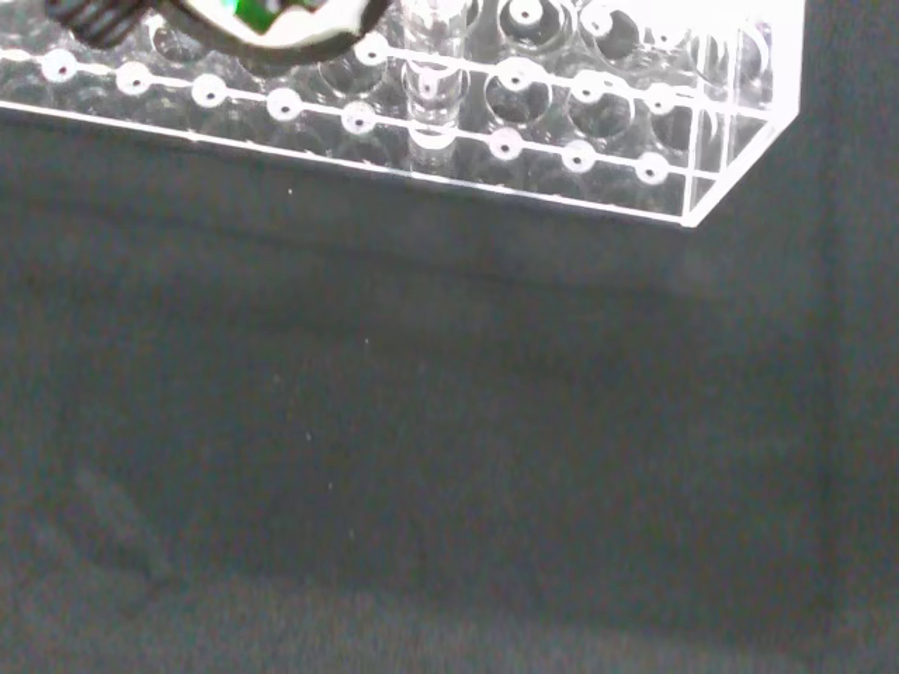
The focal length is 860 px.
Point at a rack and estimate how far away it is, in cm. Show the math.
Location: (563, 139)
Endpoints: (24, 113), (797, 113)
Span in the image = 797 - 24 = 773 px
Physical span ≈ 22.8 cm
Depth = focal length × physical span / span in the image = 860 × 22.8 / 773 = 25.4 cm
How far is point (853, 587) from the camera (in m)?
0.26
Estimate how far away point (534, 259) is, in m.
0.27
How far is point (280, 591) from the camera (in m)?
0.24
